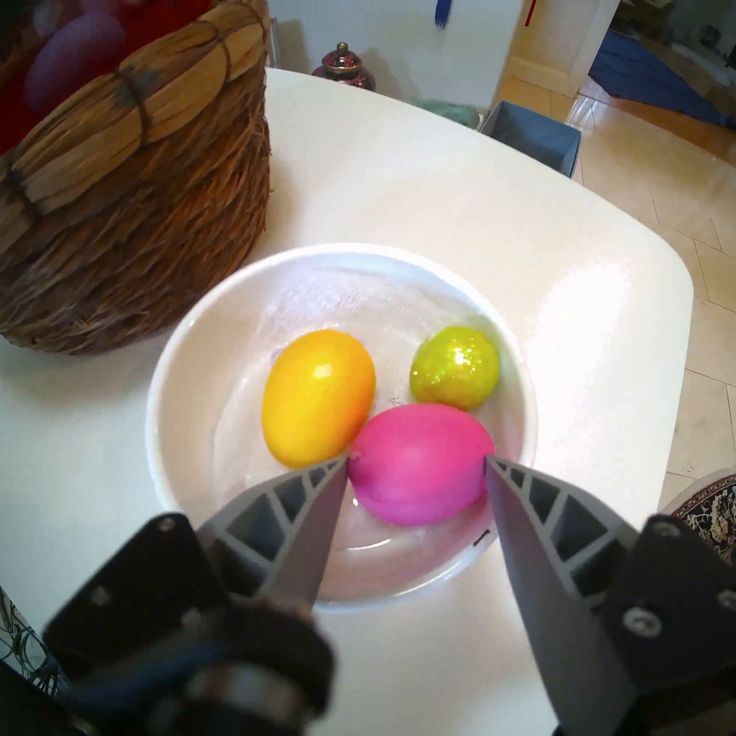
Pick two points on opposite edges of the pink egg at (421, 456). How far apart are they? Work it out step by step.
True span ~ 4.1 cm
Endpoints: (421, 403), (421, 525)
Span in pixels = 525 - 403 = 122 px
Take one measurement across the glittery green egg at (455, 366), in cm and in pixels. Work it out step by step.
True span ~ 3.5 cm
Endpoints: (413, 359), (499, 374)
Span in pixels = sqrt((499 - 413)**2 + (374 - 359)**2) = 87 px
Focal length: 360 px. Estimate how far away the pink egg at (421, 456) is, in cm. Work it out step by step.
Depth = focal length * true span / span in pixels = 360 * 4.1 / 122 = 12.1 cm
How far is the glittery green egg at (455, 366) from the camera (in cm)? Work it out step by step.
Depth = focal length * true span / span in pixels = 360 * 3.5 / 87 = 14.5 cm
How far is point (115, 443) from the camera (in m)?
0.153
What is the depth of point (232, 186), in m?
0.161
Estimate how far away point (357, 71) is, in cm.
99.7
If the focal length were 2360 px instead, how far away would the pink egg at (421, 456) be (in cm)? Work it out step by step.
Depth = focal length * true span / span in pixels = 2360 * 4.1 / 122 = 79.3 cm
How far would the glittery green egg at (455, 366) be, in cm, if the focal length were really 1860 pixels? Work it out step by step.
Depth = focal length * true span / span in pixels = 1860 * 3.5 / 87 = 74.8 cm
